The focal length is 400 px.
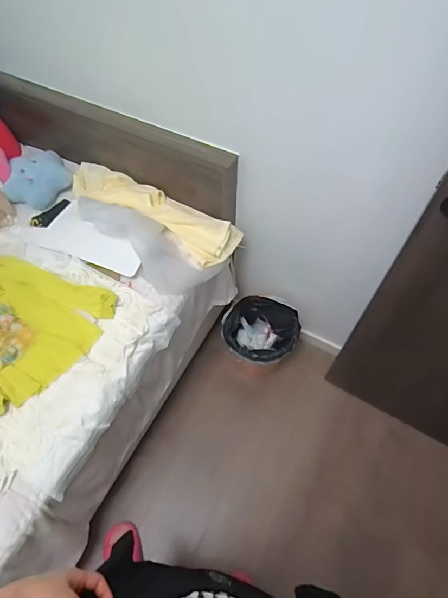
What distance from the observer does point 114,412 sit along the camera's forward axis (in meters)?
1.01

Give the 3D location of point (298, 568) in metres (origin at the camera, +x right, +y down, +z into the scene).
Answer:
(0.233, 0.847, 1.252)

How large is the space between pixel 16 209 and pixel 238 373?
0.97 meters

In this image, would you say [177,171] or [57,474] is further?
[177,171]

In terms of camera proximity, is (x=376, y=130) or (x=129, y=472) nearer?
(x=376, y=130)

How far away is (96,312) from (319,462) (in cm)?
91.5

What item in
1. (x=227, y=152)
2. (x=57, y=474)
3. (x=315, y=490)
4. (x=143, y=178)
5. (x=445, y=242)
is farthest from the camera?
(x=315, y=490)

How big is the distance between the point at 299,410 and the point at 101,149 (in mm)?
1129

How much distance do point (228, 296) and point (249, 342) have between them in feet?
0.77

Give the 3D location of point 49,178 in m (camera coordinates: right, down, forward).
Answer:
(-0.560, -0.386, 1.278)

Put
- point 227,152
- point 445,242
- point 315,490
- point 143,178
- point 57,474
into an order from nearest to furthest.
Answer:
point 445,242
point 57,474
point 227,152
point 143,178
point 315,490

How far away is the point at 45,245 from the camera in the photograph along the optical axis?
118.0cm

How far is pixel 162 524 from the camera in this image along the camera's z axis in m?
1.31

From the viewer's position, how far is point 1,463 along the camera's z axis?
902 mm

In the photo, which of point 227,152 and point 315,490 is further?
point 315,490

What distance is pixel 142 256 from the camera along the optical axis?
1.12 m

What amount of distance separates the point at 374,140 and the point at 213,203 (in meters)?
0.51

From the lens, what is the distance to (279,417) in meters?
1.49

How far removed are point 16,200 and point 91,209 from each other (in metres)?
0.28

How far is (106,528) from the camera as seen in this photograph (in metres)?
1.28

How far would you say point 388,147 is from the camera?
3.794 ft

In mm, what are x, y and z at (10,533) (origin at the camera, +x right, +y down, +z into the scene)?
(-458, 500, 854)

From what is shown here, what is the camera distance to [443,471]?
4.296 ft
